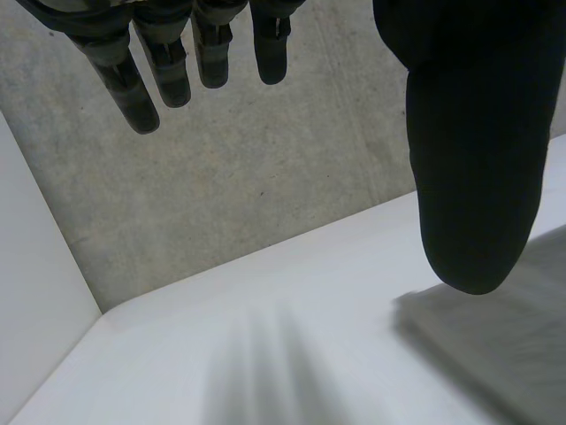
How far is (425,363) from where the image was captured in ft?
0.753

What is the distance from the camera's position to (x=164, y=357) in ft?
1.212

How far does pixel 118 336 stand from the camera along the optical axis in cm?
48.2

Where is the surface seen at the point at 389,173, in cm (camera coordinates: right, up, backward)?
(20.6, 8.3, -67.6)

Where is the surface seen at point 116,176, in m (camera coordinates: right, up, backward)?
(-0.298, 0.069, -0.615)

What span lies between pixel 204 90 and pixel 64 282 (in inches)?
15.64

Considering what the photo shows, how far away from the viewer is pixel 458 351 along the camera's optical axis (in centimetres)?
22.8

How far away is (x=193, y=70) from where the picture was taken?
598 millimetres

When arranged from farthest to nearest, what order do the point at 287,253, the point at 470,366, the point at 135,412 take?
the point at 287,253
the point at 135,412
the point at 470,366

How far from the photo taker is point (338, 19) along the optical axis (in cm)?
61.2

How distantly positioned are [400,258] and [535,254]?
0.433ft

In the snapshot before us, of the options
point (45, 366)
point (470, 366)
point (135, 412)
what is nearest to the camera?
point (470, 366)

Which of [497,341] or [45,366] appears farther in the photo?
[45,366]

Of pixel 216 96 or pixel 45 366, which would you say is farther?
pixel 216 96

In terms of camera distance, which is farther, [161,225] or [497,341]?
[161,225]

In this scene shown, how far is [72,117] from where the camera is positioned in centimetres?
59.1

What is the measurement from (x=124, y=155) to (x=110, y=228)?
0.136m

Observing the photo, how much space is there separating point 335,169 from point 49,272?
1.673 ft

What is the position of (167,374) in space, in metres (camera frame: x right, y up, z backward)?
(-0.112, -0.153, -0.331)

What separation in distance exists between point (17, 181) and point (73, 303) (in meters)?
0.213

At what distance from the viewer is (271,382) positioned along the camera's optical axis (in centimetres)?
26.7

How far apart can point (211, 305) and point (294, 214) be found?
0.263m

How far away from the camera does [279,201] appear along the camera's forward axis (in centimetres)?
65.9
